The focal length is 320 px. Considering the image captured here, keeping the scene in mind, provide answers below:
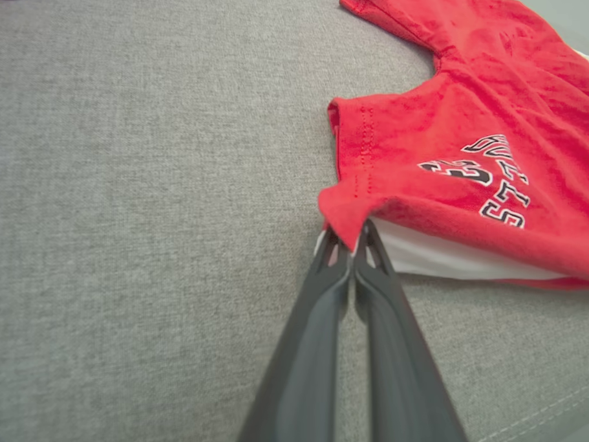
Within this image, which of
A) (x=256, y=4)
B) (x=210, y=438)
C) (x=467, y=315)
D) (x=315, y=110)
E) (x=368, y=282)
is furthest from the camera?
(x=256, y=4)

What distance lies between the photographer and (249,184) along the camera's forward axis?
5.20 inches

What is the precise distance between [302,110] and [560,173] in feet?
0.516

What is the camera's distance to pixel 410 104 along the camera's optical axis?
0.540 ft

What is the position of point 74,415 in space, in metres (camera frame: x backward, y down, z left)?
(-0.093, 0.053, 0.060)

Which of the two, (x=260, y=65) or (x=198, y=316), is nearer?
(x=198, y=316)

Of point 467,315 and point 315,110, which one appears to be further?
point 315,110

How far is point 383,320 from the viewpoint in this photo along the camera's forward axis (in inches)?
2.65

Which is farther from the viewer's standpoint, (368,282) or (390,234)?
(390,234)

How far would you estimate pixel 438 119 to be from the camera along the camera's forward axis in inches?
6.60

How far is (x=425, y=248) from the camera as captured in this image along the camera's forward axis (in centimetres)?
11.7

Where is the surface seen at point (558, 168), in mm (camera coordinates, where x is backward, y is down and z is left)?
(-168, -31, -158)

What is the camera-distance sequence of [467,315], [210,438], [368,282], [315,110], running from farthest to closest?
[315,110] → [467,315] → [210,438] → [368,282]

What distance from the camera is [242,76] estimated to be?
162mm

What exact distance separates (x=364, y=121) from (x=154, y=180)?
97 millimetres

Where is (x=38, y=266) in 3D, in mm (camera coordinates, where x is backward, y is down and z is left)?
(-105, 14, 79)

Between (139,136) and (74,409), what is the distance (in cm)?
9.4

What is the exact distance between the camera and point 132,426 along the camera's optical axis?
95 mm

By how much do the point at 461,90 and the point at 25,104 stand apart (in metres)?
0.215

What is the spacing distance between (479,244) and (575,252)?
0.053 meters

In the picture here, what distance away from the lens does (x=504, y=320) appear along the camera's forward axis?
131 millimetres

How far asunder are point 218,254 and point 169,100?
0.249 feet

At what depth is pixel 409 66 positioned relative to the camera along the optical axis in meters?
0.199
